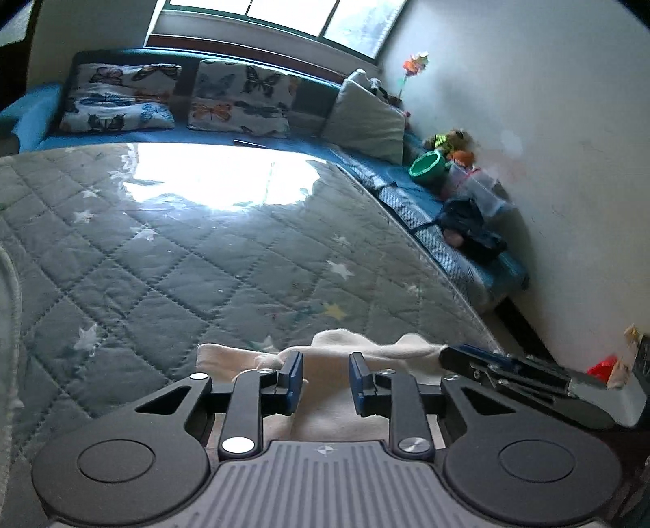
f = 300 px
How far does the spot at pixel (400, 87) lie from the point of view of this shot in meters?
2.11 meters
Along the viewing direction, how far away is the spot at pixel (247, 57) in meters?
1.56 meters
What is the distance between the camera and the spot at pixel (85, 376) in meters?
0.13 meters
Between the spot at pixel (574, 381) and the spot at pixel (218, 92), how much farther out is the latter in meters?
1.10 meters
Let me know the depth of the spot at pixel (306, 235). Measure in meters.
0.32 meters
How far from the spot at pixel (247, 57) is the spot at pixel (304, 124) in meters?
0.68 meters
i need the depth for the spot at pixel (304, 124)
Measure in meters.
1.67 meters
